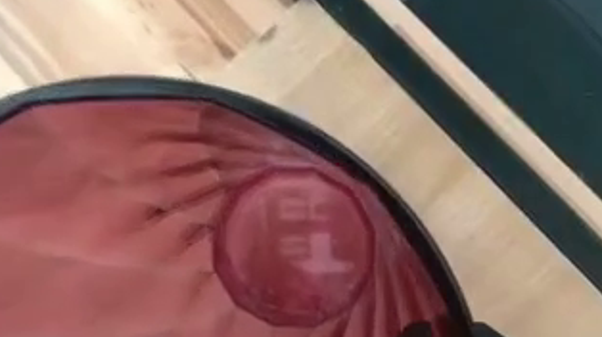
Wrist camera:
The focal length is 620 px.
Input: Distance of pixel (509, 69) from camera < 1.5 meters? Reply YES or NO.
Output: YES.
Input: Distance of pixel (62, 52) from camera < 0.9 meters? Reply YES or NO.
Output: YES.
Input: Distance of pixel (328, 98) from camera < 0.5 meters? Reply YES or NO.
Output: YES.
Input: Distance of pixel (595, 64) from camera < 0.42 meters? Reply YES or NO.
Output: NO.
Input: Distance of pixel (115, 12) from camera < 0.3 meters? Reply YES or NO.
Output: NO.
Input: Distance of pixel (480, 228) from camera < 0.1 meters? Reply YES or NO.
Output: NO.
